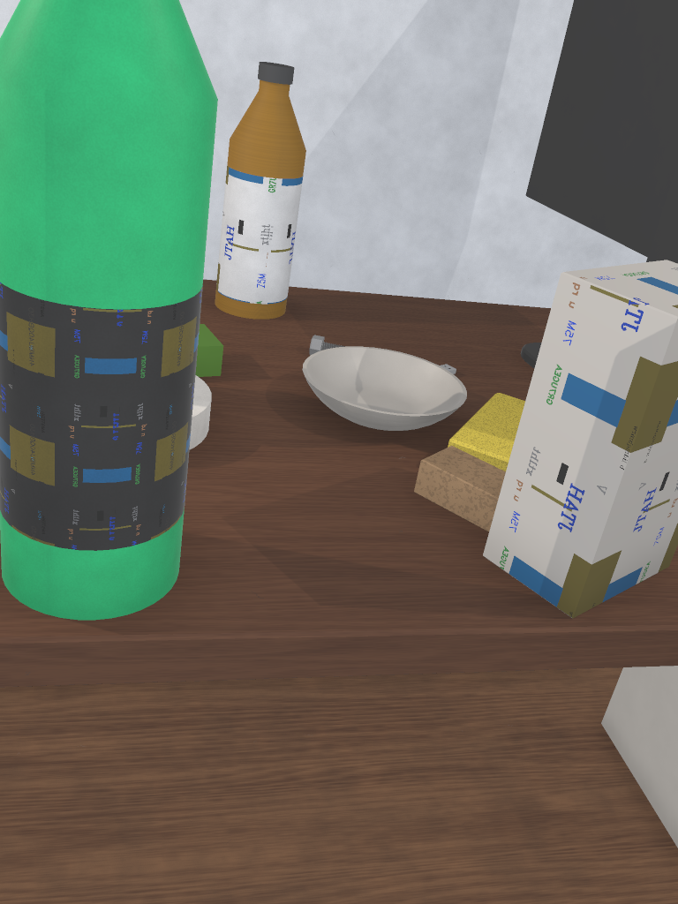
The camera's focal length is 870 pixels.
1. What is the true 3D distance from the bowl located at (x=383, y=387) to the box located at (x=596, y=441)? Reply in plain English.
11.1 inches
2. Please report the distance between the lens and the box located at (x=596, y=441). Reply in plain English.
The depth is 17.2 inches.
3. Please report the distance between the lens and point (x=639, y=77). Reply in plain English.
Roughly 30.7 inches from the viewpoint.
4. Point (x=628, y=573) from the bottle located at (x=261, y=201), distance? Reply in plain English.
Close to 17.9 inches.
